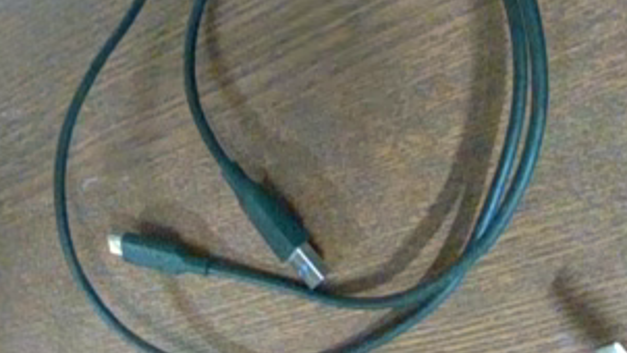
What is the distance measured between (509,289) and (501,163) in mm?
38

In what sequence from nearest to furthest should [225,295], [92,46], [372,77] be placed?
[372,77]
[225,295]
[92,46]

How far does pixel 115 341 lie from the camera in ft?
0.86

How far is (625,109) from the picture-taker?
19.0cm

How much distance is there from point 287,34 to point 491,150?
0.256 feet

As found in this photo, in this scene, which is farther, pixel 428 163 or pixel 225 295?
pixel 225 295

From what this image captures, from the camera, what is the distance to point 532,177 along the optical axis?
0.657 ft

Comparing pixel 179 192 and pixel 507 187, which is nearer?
pixel 507 187

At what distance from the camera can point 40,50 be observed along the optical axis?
27.3 cm

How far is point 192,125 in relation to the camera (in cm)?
24.5

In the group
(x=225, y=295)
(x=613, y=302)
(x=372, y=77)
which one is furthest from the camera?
(x=225, y=295)

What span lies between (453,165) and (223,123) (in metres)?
0.08

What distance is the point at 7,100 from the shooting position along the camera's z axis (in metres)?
0.28

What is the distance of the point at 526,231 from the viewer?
0.661ft

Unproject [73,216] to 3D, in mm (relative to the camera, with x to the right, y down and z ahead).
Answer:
(-97, 16, 268)

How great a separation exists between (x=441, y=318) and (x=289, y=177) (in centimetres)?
6.7

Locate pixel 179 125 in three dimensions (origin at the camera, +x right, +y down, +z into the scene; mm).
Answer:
(-50, -19, 247)

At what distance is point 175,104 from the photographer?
248 millimetres

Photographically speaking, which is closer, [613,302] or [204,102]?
[613,302]

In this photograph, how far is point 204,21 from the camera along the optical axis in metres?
0.24

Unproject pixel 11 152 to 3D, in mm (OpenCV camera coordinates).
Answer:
(-129, -10, 281)

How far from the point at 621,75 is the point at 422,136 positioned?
58 mm
